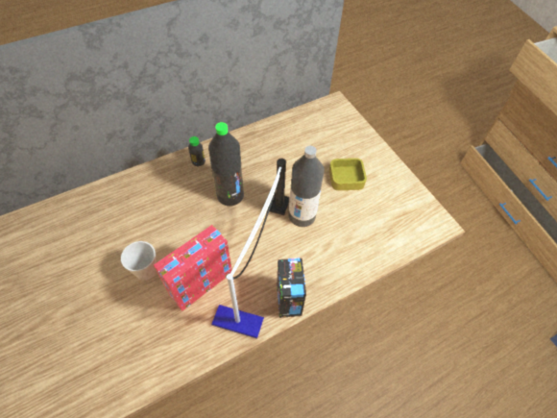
(1) Estimate how far from the lens the bottle at pixel x=305, y=188 is.
1) 44.7 in 2) 14.0 in 3) 25.0 in 4) 7.9 in
Solution: 1) 44.7 in
(2) Say the depth of point x=94, y=376.
1) 41.5 in 2) 22.8 in
Solution: 1) 41.5 in
(3) Point x=313, y=218 is how far from the camera?
1) 30.3 in 2) 10.8 in 3) 18.1 in 4) 50.8 in
Solution: 4) 50.8 in
(4) Say whether point x=183, y=255 is located less than 90 in from the camera that shot this.
1) Yes 2) No
Solution: 1) Yes
